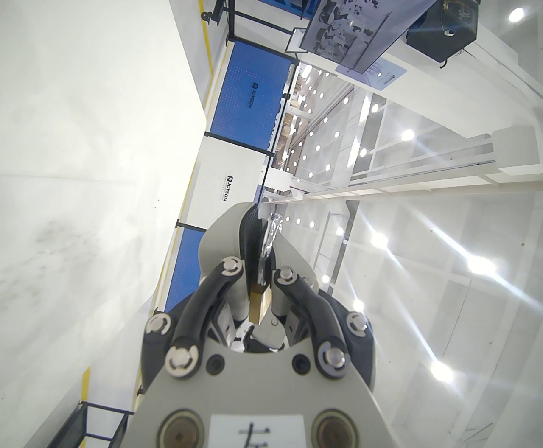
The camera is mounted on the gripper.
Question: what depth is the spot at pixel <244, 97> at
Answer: 3.07 m

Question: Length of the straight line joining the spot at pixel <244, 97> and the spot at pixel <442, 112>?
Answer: 3.10 m

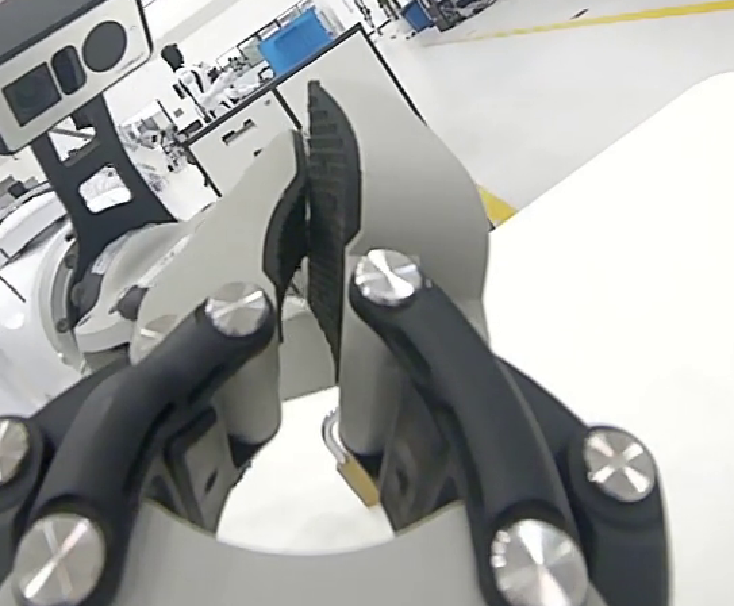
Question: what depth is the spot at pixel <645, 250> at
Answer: 0.48 m

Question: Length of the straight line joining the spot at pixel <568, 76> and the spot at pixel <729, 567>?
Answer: 3.50 m

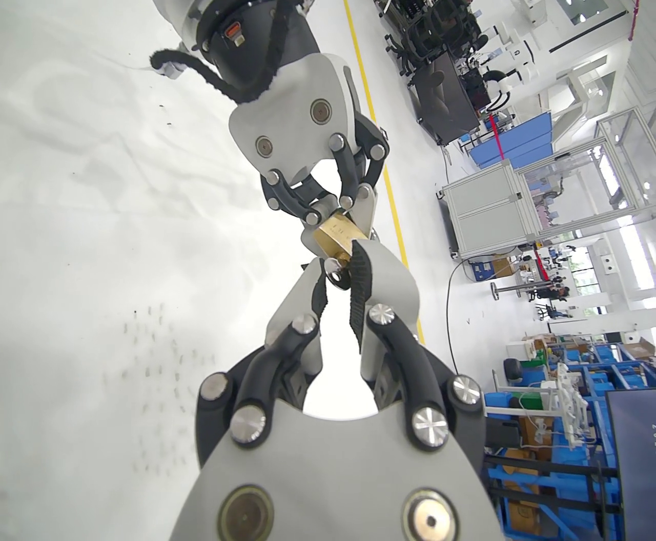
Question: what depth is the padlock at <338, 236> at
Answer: 0.15 m

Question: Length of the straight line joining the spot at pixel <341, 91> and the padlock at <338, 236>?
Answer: 0.07 m

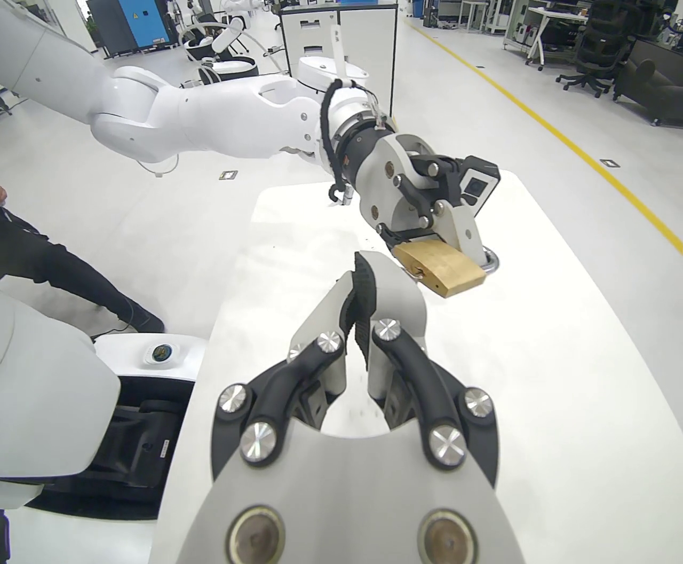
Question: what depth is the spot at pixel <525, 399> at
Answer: 0.29 m

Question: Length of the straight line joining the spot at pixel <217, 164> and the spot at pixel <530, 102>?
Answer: 3.31 m

